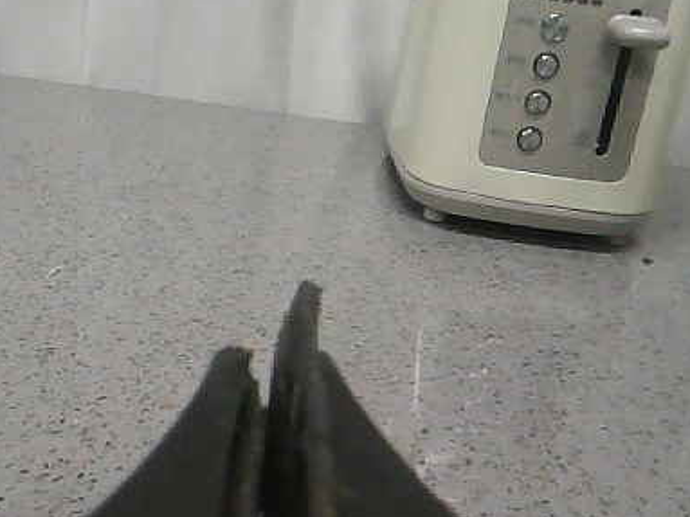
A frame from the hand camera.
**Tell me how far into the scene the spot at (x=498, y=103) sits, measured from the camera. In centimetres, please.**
about 49.3 centimetres

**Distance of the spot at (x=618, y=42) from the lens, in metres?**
about 0.460 metres

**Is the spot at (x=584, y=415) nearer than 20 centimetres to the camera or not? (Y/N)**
N

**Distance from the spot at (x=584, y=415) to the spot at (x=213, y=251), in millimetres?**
about 195 millimetres

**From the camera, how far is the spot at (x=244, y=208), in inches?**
about 20.2 inches

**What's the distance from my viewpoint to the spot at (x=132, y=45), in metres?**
about 0.738 metres

